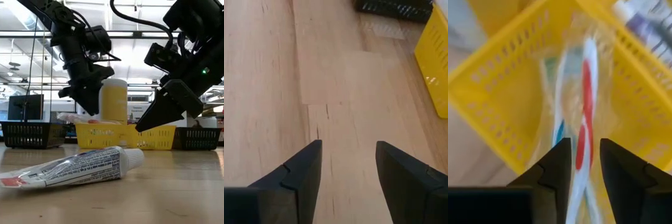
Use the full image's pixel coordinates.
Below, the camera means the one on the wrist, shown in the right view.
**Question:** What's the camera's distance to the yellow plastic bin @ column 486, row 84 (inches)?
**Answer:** That's 6.5 inches.

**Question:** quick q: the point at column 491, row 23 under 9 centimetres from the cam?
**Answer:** no

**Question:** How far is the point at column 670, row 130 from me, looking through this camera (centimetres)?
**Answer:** I'd estimate 16.0 centimetres.

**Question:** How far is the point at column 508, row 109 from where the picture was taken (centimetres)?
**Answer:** Looks like 18.4 centimetres.

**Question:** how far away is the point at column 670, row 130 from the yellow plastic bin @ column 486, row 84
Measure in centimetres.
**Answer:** Estimated: 15.4 centimetres.

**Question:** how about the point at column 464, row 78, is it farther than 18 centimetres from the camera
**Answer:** no

